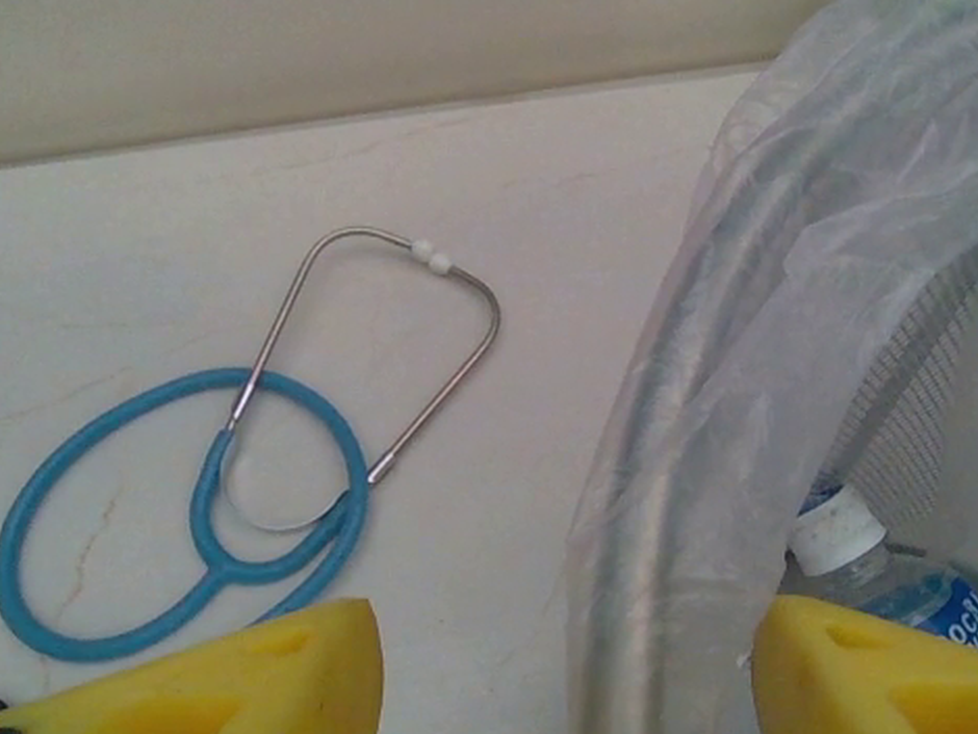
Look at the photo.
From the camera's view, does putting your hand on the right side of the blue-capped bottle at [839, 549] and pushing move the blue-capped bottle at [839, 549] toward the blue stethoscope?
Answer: Yes
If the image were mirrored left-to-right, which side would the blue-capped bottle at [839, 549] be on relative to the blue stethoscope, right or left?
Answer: Left
